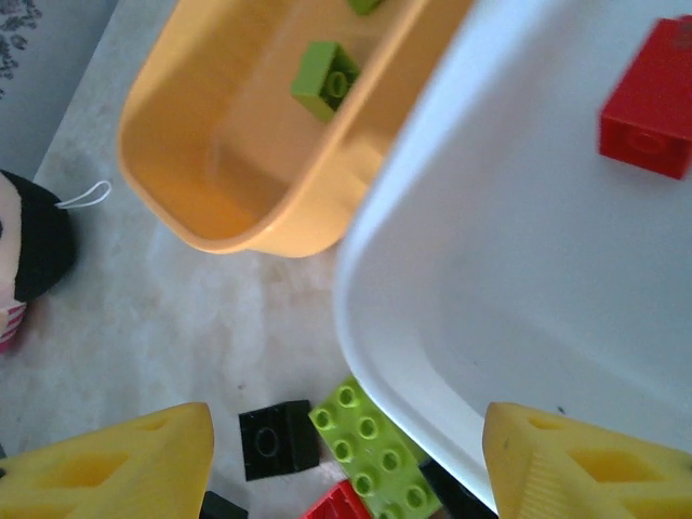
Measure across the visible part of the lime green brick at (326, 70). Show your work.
Actual size ~ 3.6 cm
Endpoints: (305, 107), (341, 47)
Size in pixels = sqrt((341 - 305)**2 + (107 - 47)**2) = 70 px
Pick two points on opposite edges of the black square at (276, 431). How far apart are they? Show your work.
Actual size ~ 3.0 cm
Endpoints: (272, 406), (284, 473)
Size in pixels = sqrt((284 - 272)**2 + (473 - 406)**2) = 68 px
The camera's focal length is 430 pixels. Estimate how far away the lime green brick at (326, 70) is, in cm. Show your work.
Depth = focal length * actual size / size in pixels = 430 * 3.6 / 70 = 22.1 cm
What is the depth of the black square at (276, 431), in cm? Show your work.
Depth = focal length * actual size / size in pixels = 430 * 3.0 / 68 = 19.0 cm
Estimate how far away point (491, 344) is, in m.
0.179
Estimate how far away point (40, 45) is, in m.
0.463
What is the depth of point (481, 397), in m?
0.177
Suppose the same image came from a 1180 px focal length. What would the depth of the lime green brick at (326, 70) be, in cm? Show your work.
Depth = focal length * actual size / size in pixels = 1180 * 3.6 / 70 = 60.7 cm
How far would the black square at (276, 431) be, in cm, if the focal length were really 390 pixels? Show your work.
Depth = focal length * actual size / size in pixels = 390 * 3.0 / 68 = 17.2 cm
